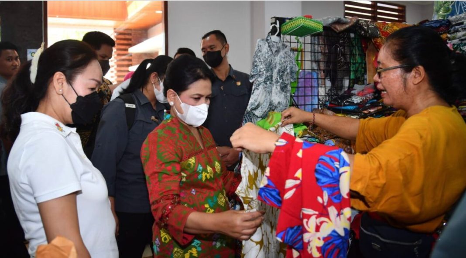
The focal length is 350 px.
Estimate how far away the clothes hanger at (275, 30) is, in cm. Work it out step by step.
Edges: (276, 20), (276, 42)
Real size ≈ 15.0 cm
Size in the image = 42 - 20 = 22 px
Depth = focal length × real size / size in the image = 350 × 15.0 / 22 = 238.6 cm
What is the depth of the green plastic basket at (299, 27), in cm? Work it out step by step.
Edges: (281, 25), (323, 30)
Real size ≈ 28.1 cm
Size in the image = √((323 - 281)² + (30 - 25)²) = 42 px
Depth = focal length × real size / size in the image = 350 × 28.1 / 42 = 234.2 cm
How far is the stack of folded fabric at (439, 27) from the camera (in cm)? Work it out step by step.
Edges: (418, 22), (448, 39)
Real size ≈ 21.9 cm
Size in the image = √((448 - 418)² + (39 - 22)²) = 34 px
Depth = focal length × real size / size in the image = 350 × 21.9 / 34 = 225.4 cm
